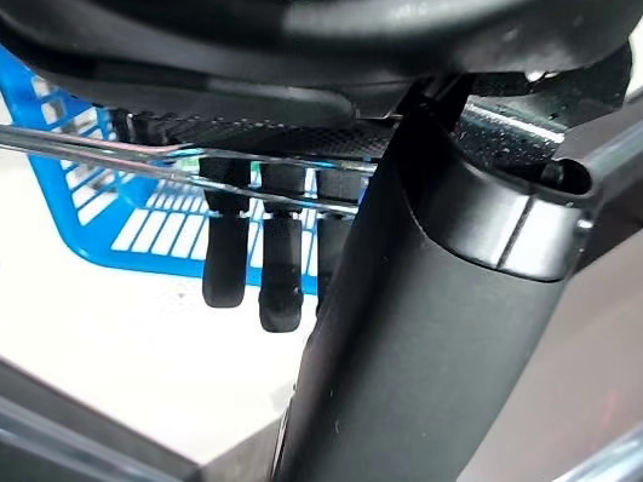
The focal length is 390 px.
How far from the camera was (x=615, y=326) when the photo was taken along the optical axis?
2.720 ft

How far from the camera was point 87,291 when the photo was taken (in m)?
0.663

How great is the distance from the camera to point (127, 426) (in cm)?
85.8

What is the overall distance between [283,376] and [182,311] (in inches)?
13.87

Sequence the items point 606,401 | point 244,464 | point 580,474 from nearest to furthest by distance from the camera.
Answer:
point 580,474
point 606,401
point 244,464

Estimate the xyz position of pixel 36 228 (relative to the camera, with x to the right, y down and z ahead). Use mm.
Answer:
(-421, -18, 583)

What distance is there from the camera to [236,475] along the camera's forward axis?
99.4 centimetres

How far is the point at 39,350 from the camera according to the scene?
68.0cm

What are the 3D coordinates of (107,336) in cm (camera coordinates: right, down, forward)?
(-39.5, 17.6, 72.1)

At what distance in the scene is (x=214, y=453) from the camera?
1037 millimetres

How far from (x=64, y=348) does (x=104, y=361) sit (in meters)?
0.076

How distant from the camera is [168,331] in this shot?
2.530 feet

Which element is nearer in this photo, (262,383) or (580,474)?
(580,474)

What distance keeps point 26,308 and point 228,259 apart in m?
0.647

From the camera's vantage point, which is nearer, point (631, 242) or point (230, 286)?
point (230, 286)

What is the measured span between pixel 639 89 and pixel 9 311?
52.45 inches

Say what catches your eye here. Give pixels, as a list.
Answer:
- thin metal handle (72,148)

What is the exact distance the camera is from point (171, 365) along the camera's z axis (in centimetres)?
81.9
